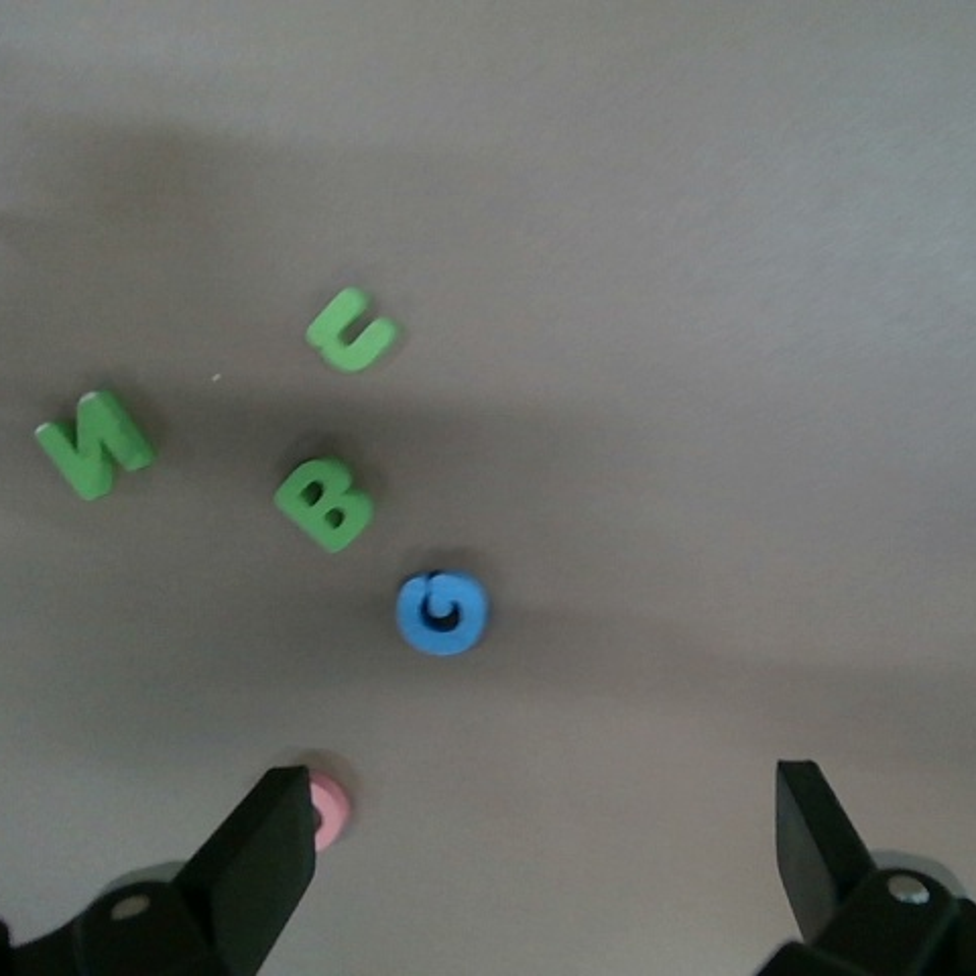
Figure out the distance from the fingertips to the small green letter at x=106, y=438. Roughly is fine.
around 22 centimetres

